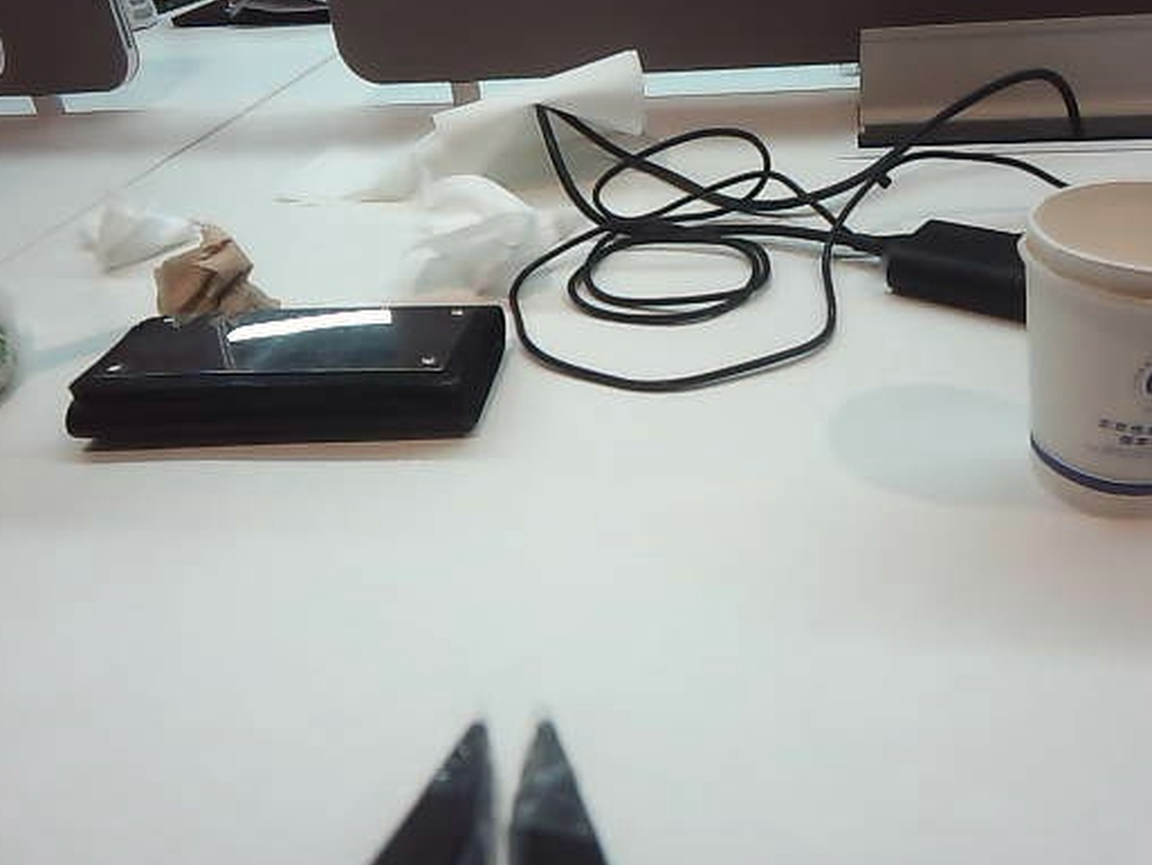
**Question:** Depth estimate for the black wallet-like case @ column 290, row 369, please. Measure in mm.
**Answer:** around 428 mm

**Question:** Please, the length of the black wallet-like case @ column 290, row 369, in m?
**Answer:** around 0.182 m

